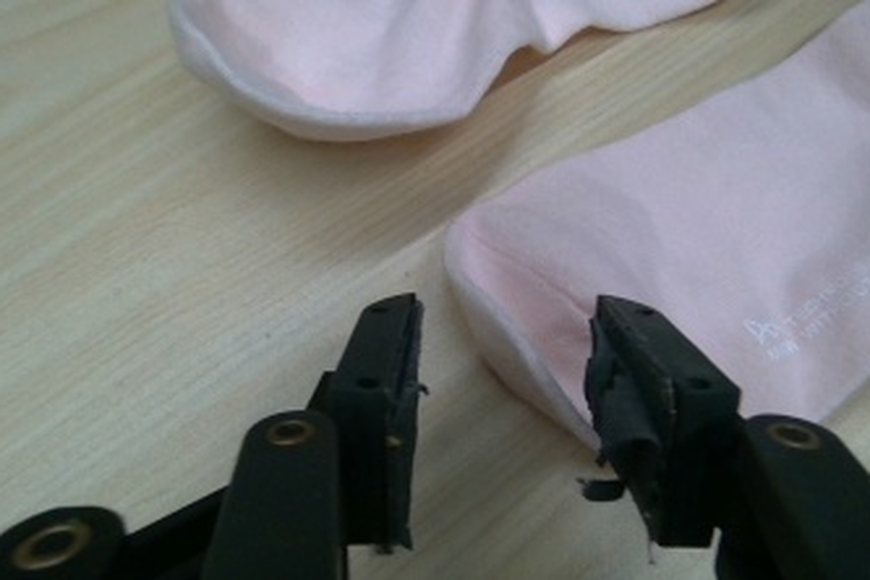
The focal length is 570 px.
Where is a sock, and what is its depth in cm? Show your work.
Pixel: (792, 215)
Edge pixels: (697, 107), (847, 394)
Apparent size = sqrt((847 - 697)^2 + (394 - 107)^2) = 324 px
Actual size: about 8.0 cm
Depth = focal length * actual size / apparent size = 570 * 8.0 / 324 = 14.1 cm
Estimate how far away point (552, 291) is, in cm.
10.9
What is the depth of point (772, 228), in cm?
13.7
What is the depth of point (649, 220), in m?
0.132
